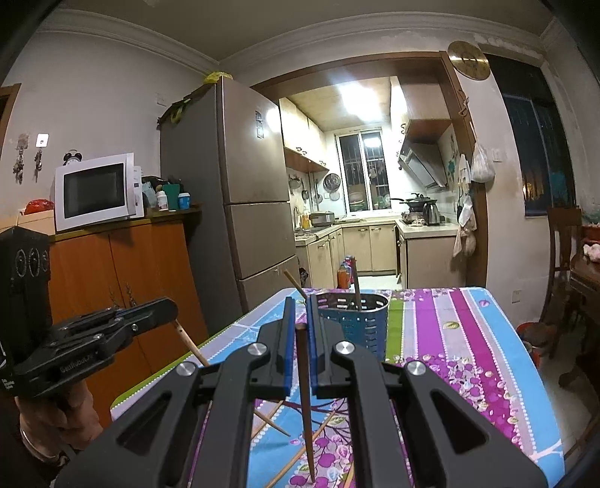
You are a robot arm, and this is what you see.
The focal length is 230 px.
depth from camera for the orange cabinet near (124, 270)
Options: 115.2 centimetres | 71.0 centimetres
71.0 centimetres

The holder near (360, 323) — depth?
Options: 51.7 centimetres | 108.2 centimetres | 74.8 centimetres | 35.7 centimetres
35.7 centimetres

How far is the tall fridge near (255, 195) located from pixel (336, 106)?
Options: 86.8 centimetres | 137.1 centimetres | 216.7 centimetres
216.7 centimetres

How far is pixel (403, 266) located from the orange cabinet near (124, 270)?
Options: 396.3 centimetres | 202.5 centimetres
202.5 centimetres

